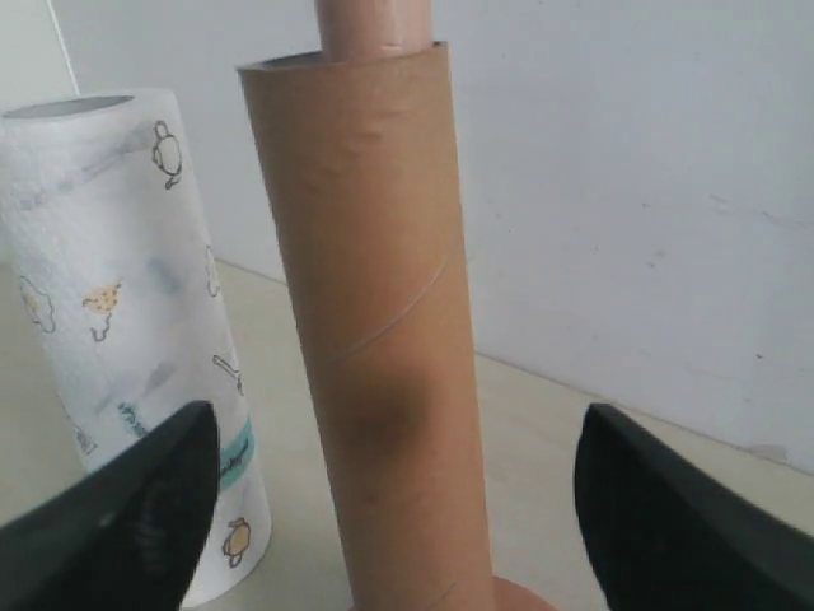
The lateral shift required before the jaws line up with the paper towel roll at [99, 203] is 5 in left.
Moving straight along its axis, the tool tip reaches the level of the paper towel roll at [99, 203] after 5 in.
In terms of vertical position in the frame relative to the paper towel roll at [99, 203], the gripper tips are further down.
